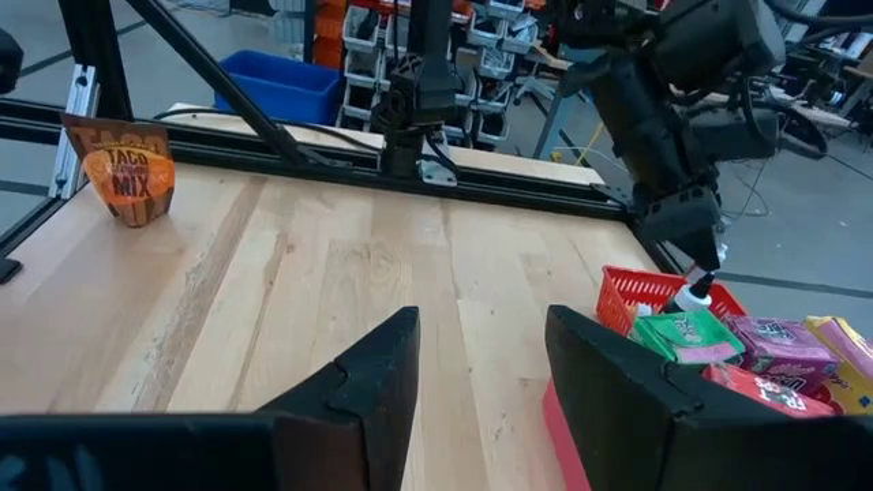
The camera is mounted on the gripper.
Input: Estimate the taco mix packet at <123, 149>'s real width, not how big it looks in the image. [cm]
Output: Just about 8cm.
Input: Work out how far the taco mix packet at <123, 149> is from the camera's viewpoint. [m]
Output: It's 0.41m away.
